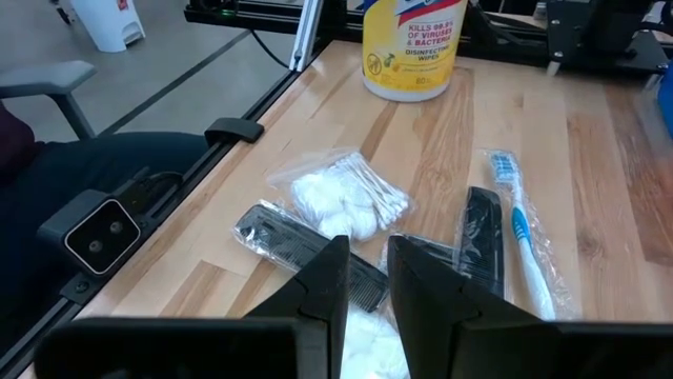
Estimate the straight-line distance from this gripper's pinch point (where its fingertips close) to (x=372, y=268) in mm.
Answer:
116

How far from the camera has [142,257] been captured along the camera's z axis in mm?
267

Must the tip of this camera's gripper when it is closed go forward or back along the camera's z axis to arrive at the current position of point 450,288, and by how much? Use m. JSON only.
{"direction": "back", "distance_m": 0.039}

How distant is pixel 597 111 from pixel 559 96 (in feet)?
0.138

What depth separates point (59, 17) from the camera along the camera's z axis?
2811 millimetres

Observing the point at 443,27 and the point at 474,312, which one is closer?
the point at 474,312

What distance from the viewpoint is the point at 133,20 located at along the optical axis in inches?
92.52

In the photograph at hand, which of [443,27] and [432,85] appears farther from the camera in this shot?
[432,85]

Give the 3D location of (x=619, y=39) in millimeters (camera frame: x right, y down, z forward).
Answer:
(338, -181, 404)

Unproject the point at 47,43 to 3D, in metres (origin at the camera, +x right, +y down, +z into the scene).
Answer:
(-2.124, -1.087, 2.495)

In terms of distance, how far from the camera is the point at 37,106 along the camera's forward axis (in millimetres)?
1801

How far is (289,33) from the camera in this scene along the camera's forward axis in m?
0.559

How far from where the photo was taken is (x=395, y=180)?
0.313 metres

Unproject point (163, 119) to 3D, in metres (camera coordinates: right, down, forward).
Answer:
(-0.906, -0.377, 1.784)

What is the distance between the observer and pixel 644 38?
17.42 inches

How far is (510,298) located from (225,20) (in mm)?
592

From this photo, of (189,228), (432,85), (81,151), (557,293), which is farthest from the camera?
(81,151)

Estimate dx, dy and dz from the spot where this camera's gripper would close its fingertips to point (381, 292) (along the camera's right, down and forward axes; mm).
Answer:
(17, 44, 102)

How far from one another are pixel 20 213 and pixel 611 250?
0.720 m

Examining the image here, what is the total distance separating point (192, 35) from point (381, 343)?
2.863m

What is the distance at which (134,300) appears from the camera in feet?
0.792

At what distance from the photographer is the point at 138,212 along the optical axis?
0.274 meters

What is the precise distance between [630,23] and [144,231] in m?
0.556

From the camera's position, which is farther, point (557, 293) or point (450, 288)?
point (557, 293)

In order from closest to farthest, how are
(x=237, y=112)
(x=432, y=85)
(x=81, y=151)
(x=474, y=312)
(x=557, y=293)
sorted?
1. (x=474, y=312)
2. (x=557, y=293)
3. (x=432, y=85)
4. (x=81, y=151)
5. (x=237, y=112)

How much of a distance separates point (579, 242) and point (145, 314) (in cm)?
32.3

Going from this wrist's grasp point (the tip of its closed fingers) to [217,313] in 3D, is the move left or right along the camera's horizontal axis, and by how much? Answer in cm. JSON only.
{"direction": "left", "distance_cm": 9.2}
